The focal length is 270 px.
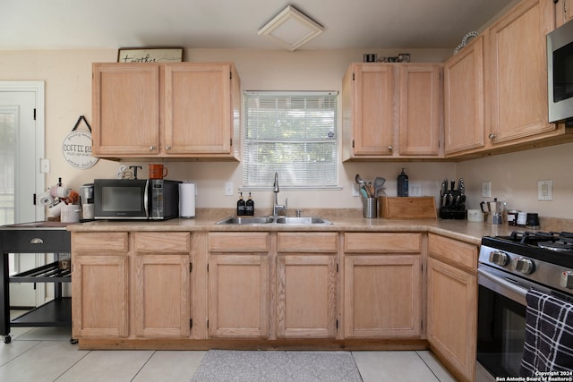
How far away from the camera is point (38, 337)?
2.14 metres

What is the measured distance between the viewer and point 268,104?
2629mm

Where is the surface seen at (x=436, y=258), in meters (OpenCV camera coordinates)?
(1.00, 0.46, 1.81)

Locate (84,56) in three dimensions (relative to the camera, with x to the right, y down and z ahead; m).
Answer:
(-1.95, -1.29, 2.61)

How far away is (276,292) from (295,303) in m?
0.16

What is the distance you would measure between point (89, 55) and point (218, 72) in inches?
56.7

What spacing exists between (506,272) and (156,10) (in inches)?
110

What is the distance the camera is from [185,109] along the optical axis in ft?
7.29

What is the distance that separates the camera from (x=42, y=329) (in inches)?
88.7

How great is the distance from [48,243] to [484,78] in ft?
10.7

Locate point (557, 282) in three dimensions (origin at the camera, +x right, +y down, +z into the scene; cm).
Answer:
(100, 34, 100)

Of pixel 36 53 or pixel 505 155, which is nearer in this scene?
pixel 505 155

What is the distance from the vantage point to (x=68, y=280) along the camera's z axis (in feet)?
6.53

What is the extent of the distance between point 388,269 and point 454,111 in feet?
4.35

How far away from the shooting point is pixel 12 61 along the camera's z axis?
8.55 ft

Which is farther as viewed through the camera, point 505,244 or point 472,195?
point 472,195

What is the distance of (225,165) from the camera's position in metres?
2.62

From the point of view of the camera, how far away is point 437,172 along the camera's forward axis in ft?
8.59

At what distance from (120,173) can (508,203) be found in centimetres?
326

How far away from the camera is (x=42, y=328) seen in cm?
227

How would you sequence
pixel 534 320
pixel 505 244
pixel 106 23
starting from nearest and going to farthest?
1. pixel 534 320
2. pixel 505 244
3. pixel 106 23

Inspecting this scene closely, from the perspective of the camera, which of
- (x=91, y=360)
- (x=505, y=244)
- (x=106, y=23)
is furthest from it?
(x=106, y=23)
